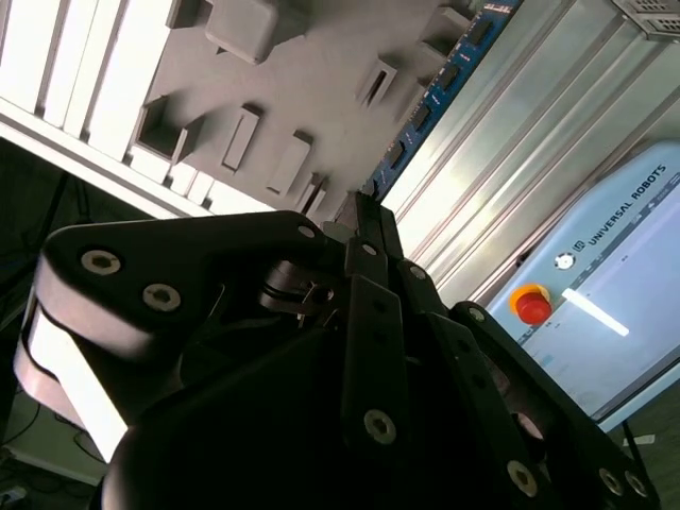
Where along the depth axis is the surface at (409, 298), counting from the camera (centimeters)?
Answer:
roughly 11.5 cm
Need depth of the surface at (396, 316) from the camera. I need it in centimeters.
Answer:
roughly 9.5 cm
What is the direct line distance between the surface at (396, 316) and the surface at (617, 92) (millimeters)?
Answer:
roughly 343 mm
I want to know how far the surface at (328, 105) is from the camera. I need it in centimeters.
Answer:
roughly 34.0 cm
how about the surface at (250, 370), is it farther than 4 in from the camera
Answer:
nope
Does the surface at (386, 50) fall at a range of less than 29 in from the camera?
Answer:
yep
